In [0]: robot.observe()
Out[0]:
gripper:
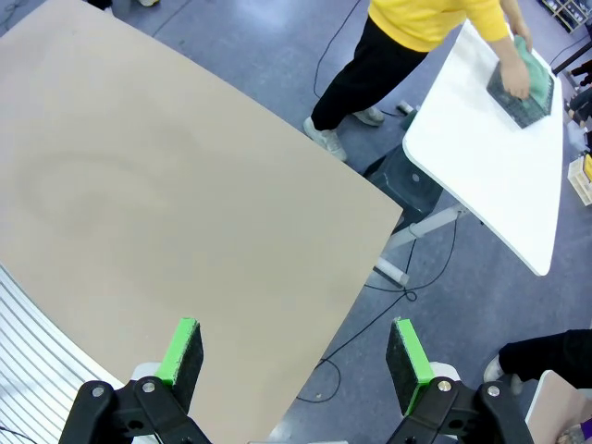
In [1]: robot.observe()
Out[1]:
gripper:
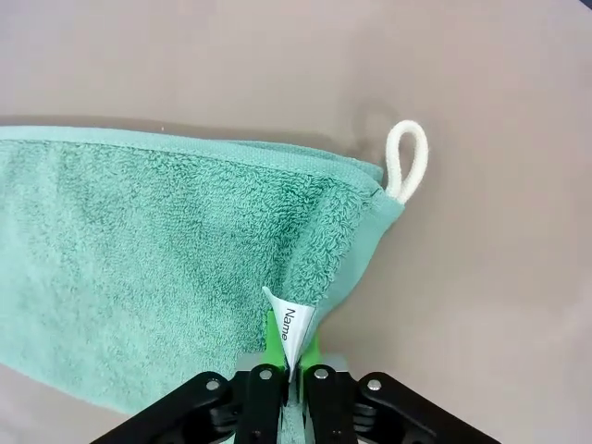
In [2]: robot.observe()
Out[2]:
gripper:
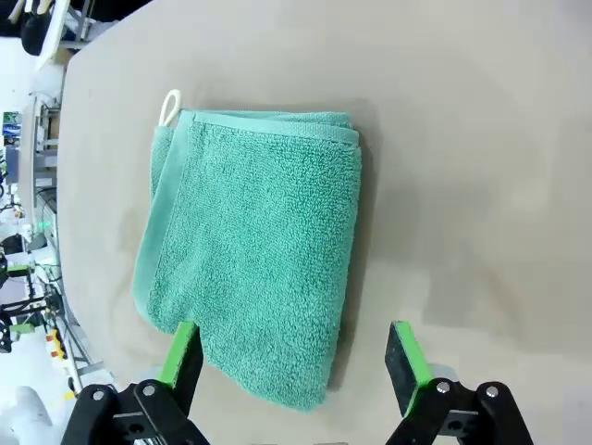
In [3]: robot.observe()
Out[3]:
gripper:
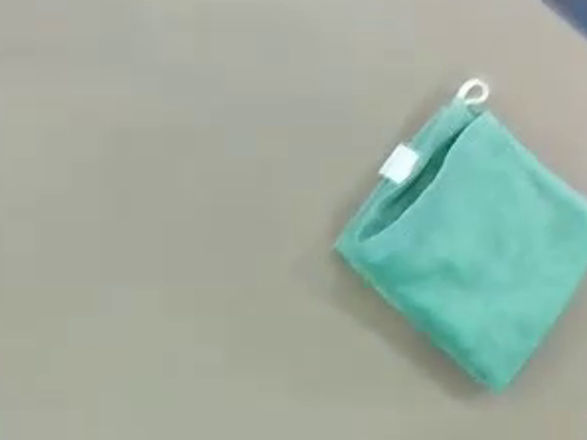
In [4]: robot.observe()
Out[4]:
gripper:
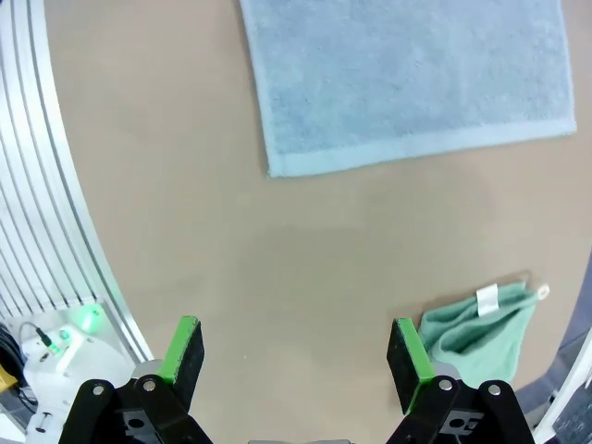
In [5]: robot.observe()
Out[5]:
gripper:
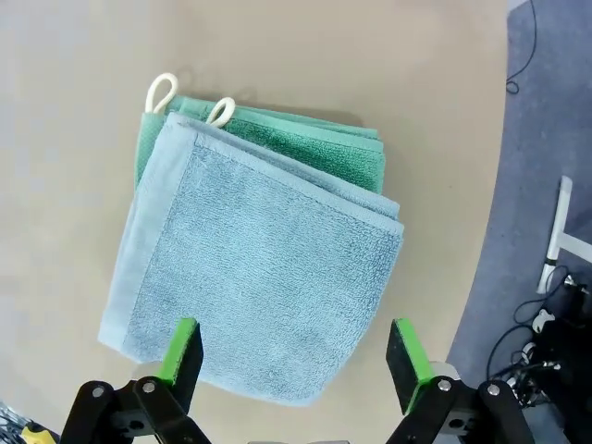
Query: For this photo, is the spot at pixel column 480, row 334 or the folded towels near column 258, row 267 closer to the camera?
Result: the folded towels near column 258, row 267
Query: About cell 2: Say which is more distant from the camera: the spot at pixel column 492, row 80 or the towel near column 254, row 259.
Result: the towel near column 254, row 259
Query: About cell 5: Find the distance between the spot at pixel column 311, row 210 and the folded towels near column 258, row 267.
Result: 0.050 m
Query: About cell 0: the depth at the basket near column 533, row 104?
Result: 0.830 m
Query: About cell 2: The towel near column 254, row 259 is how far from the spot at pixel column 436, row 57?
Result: 0.147 m
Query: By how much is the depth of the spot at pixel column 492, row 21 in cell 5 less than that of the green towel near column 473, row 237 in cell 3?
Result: 0.339 m
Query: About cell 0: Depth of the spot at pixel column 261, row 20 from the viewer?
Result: 1.905 m
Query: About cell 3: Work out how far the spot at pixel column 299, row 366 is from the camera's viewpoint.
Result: 0.544 m
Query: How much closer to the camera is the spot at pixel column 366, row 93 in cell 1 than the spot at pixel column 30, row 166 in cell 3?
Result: 0.422 m
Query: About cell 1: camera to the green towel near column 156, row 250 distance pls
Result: 0.133 m
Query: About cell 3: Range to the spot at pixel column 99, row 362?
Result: 0.528 m
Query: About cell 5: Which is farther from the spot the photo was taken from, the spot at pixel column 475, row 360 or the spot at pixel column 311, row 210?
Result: the spot at pixel column 475, row 360
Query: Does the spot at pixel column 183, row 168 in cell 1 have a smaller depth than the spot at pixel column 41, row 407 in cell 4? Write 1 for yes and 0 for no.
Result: 1
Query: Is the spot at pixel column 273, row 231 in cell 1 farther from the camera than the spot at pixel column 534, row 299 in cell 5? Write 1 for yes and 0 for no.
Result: 0
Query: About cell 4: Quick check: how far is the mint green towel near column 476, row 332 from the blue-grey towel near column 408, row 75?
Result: 0.273 m
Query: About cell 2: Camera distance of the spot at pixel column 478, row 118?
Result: 0.131 m
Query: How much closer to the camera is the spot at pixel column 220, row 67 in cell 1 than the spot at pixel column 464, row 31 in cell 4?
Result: 0.100 m
